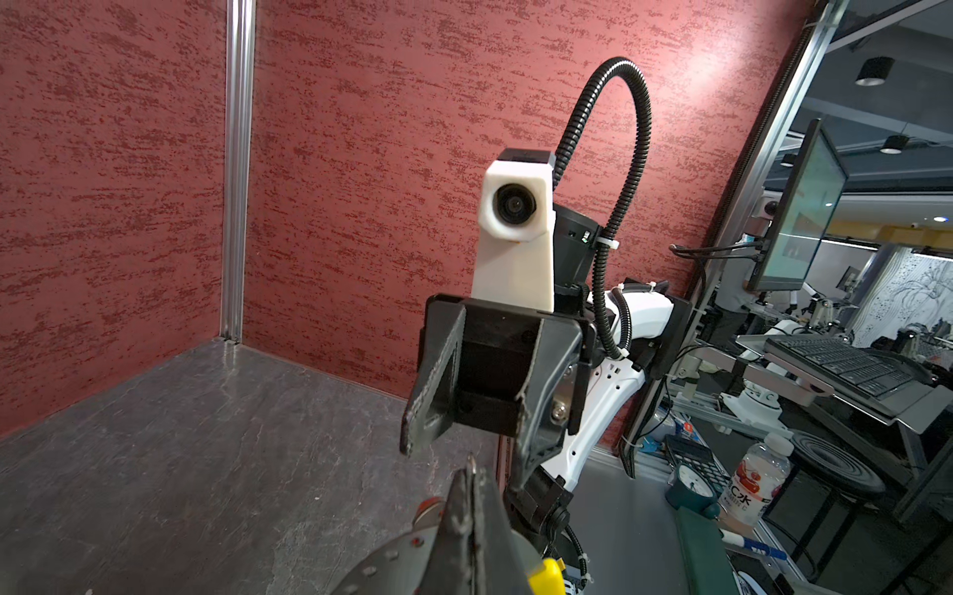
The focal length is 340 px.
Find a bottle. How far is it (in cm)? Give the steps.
Position in the image: (762, 469)
Endpoints: (728, 526), (784, 438)
Apparent span = sqrt((784 - 728)^2 + (526 - 438)^2) = 104 px
Actual span ≈ 19.7 cm
Distance = focal length * actual span / apparent span = 340 * 19.7 / 104 = 64.4 cm
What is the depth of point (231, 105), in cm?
70.0
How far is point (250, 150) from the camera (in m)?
0.748
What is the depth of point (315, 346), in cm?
86.2
